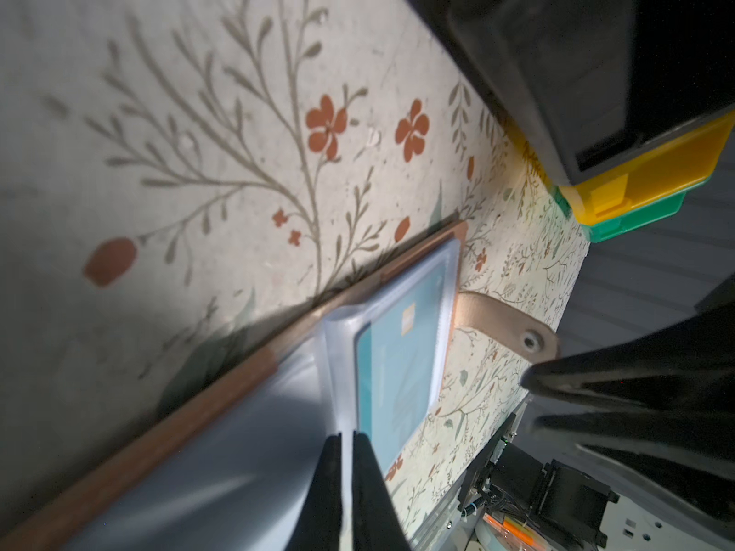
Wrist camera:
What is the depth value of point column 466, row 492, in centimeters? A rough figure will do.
The camera is 40 centimeters from point column 466, row 492.
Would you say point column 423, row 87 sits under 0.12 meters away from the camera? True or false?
True.
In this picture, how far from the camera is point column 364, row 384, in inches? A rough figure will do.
Its depth is about 4 inches.
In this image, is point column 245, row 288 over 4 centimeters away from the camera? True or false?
True.
